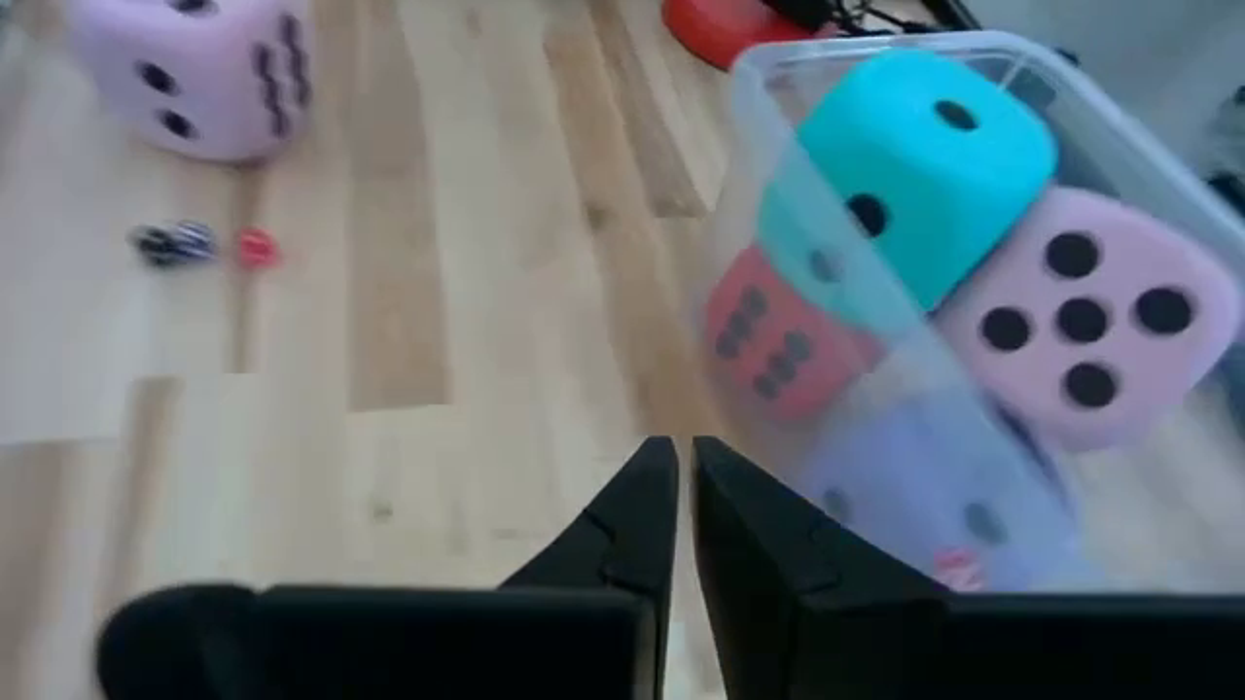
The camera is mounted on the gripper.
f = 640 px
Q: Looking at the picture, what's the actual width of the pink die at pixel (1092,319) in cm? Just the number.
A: 7.7
